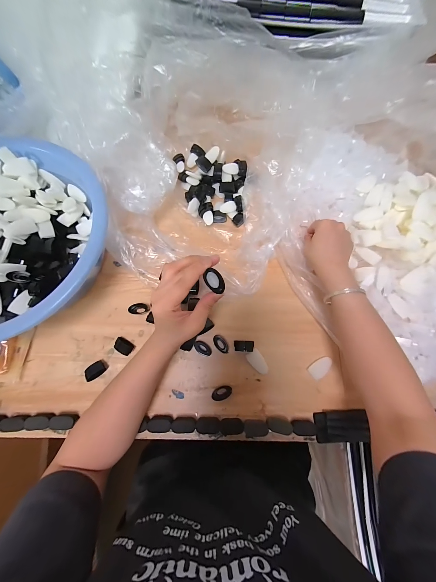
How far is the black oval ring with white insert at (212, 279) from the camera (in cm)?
25.4
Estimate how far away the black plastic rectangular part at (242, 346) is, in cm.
37.2
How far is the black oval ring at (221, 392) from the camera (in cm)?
34.9
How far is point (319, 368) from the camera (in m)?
0.36
